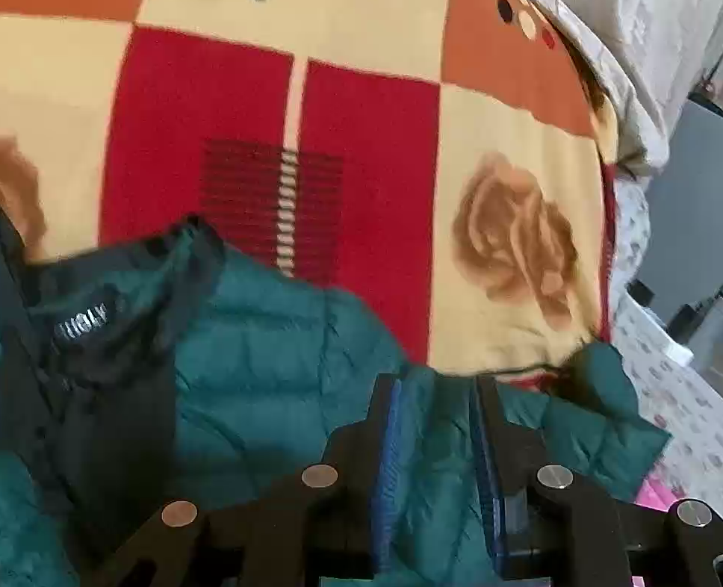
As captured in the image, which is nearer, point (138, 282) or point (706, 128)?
point (138, 282)

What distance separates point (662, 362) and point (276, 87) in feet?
2.255

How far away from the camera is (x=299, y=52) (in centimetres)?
32.3

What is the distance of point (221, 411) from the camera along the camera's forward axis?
277mm

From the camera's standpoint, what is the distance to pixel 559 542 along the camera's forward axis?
6.1cm

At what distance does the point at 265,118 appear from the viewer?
0.321 m

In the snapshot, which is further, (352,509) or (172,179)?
(172,179)

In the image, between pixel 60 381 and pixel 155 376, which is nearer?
pixel 60 381

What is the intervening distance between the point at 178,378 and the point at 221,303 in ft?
0.184

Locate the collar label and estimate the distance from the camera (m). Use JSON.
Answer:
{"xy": [84, 323], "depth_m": 0.242}

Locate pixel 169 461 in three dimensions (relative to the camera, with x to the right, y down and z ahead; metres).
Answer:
(-0.118, 0.099, 0.245)

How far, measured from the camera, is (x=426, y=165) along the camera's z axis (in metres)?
0.390

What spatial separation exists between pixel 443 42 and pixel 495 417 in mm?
392

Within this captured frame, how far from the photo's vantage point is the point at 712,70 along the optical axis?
1.058 meters

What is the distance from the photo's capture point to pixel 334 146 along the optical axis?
0.351m

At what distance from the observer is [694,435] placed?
48.1 centimetres

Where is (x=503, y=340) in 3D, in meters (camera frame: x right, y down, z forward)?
(0.141, 0.048, 0.440)

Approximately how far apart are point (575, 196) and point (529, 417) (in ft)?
0.947
